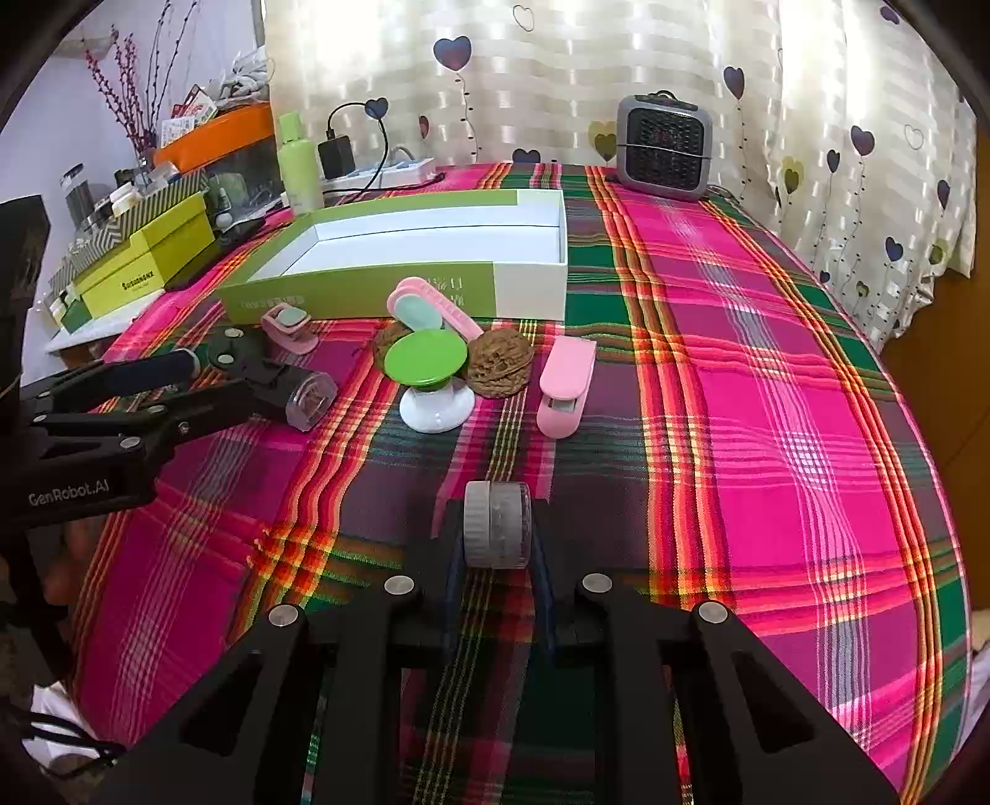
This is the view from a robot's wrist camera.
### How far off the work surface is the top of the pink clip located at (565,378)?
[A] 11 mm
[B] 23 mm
B

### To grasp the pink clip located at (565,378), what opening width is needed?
18 mm

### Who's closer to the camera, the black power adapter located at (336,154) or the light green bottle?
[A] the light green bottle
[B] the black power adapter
A

